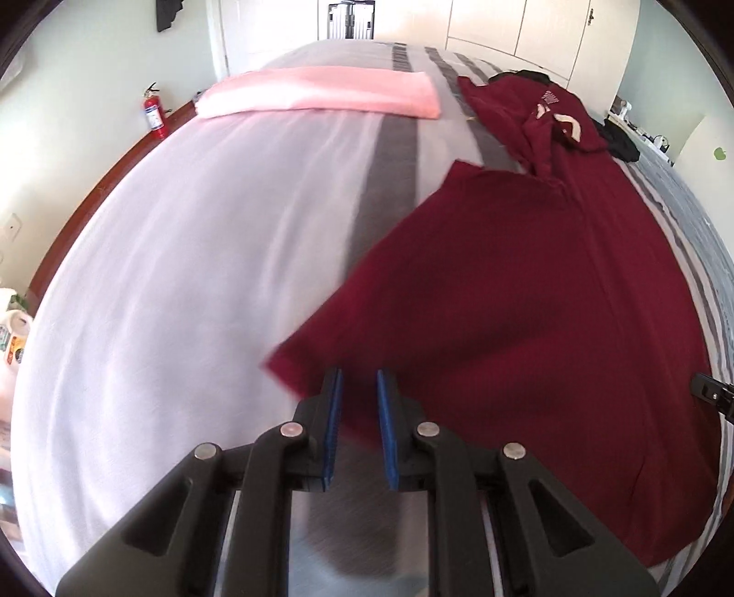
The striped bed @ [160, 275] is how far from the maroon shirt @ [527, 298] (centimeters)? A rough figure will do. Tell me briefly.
24 cm or so.
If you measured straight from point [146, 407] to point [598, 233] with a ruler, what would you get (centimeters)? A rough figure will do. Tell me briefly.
Approximately 37 cm.
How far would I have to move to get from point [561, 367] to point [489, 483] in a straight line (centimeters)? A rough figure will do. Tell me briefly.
11 cm or so.
